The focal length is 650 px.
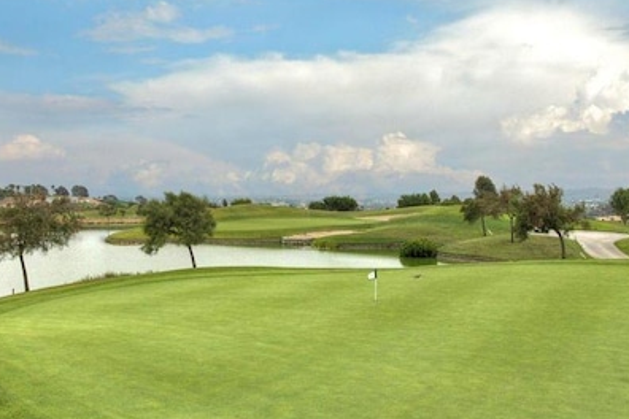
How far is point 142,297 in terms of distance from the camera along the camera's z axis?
21.1 meters

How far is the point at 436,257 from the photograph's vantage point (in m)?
71.6

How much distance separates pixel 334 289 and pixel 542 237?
55.2m

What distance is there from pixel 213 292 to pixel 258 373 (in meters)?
10.3

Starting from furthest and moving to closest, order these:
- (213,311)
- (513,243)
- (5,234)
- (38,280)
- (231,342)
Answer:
(513,243), (38,280), (5,234), (213,311), (231,342)

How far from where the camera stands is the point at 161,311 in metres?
17.9

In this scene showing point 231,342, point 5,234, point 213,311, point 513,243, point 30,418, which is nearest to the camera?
point 30,418

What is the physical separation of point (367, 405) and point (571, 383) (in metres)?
3.74

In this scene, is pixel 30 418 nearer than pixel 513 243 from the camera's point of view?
Yes

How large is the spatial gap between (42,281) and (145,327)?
4028 centimetres

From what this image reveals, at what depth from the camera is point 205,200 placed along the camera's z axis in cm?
5240

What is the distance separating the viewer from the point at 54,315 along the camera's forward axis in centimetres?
1819

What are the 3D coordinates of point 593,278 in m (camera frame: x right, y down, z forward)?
(9.03, 2.25, 21.57)

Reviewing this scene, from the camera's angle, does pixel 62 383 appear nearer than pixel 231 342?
Yes

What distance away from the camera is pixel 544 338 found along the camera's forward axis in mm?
14089

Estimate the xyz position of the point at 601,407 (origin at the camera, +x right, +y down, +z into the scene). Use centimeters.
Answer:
(432, 299, 1005)

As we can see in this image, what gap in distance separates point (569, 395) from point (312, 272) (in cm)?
1905

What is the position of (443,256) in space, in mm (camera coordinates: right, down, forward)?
(13765, 5025, 70037)

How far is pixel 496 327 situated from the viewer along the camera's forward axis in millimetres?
15105

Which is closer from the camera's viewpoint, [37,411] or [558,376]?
[37,411]

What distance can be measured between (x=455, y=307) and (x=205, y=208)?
123 ft

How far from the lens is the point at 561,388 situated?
10.9 meters

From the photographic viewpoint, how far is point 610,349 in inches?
518
